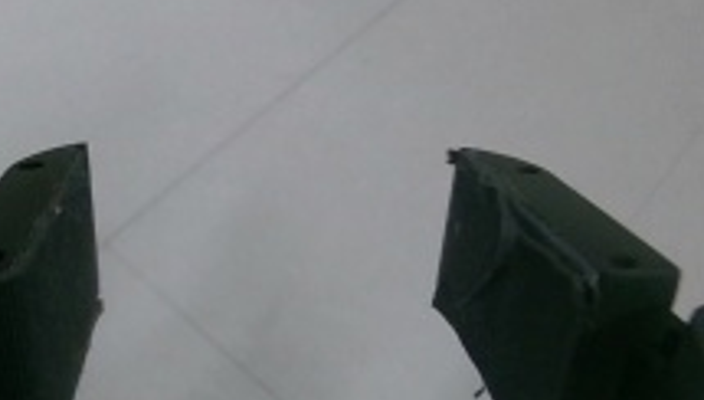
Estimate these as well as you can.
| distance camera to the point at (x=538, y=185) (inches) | 4 |
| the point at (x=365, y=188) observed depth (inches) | 8 |
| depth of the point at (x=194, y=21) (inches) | 8 |
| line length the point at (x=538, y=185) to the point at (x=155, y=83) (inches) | 5 |
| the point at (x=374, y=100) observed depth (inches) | 8 |
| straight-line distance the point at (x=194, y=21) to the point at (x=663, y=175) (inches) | 5 |
